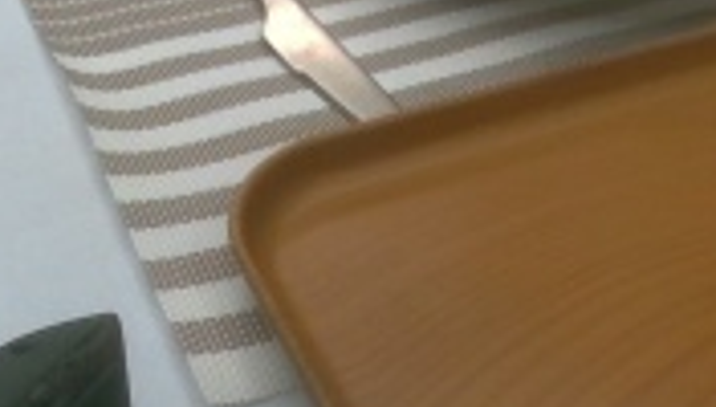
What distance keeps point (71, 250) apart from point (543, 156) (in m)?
0.12

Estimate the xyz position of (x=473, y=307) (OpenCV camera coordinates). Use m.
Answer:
(0.027, 0.024, 0.202)

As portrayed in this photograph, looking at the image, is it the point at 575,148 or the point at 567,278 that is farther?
the point at 575,148

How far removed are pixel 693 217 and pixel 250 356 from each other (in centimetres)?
11.8

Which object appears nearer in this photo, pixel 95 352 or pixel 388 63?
pixel 95 352

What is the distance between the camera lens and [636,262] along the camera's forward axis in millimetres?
212

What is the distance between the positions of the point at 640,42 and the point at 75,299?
0.649ft

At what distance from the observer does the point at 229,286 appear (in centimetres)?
21.3

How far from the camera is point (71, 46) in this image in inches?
11.57

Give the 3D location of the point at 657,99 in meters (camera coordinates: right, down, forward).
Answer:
(0.090, -0.031, 0.263)

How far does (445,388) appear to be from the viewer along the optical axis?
18.5 cm

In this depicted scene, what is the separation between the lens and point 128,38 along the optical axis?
29.7 centimetres

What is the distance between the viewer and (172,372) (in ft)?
0.64

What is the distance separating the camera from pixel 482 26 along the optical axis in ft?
1.00

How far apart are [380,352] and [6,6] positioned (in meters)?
0.20

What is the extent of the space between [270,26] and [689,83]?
13.5 cm

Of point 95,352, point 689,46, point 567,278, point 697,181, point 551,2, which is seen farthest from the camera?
point 551,2

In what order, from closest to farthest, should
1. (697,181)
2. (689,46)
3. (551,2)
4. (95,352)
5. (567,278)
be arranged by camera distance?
(95,352), (567,278), (697,181), (689,46), (551,2)

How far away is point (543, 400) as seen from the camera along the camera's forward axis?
18.2 centimetres

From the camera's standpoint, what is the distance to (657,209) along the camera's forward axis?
22.7 cm

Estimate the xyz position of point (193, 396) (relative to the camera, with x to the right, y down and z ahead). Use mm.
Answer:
(-35, 42, 191)
